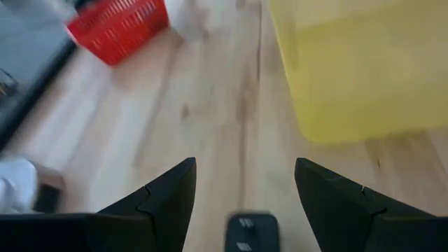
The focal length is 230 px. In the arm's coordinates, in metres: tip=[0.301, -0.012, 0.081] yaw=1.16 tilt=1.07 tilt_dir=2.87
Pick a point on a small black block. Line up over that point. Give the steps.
Small black block: at (253, 231)
Spot straight below the gripper: (266, 220)
Error right in the image ≈ -0.005 m
Error up in the image ≈ -0.019 m
Image right, in the arm's axes = (cos(yaw), sin(yaw)) = (cos(1.16), sin(1.16)) = (0.399, 0.917)
Image up, in the arm's axes = (-sin(yaw), cos(yaw)) = (-0.917, 0.399)
Move = error right × image right + error up × image up = -0.005 × (0.399, 0.917) + (-0.019) × (-0.917, 0.399) = (0.015, -0.012) m
New position = tip + move = (0.301, -0.012) + (0.015, -0.012) = (0.316, -0.024) m
Length of the move = √(0.015² + (-0.012)²) = 0.019 m
Already lined up (within 0.02 m)? 0.019 < 0.02, so yes
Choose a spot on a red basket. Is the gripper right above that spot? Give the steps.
Red basket: at (120, 28)
Spot straight below the gripper: (266, 220)
Error right in the image ≈ -0.180 m
Error up in the image ≈ 0.272 m
Image right, in the arm's axes = (cos(yaw), sin(yaw)) = (cos(1.16), sin(1.16)) = (0.399, 0.917)
Image up, in the arm's axes = (-sin(yaw), cos(yaw)) = (-0.917, 0.399)
Move = error right × image right + error up × image up = -0.180 × (0.399, 0.917) + 0.272 × (-0.917, 0.399) = (-0.321, -0.057) m
New position = tip + move = (0.301, -0.012) + (-0.321, -0.057) = (-0.020, -0.069) m
Length of the move = √((-0.321)² + (-0.057)²) = 0.326 m
Lined up (within 0.02 m)? 0.326 ≥ 0.02, so no
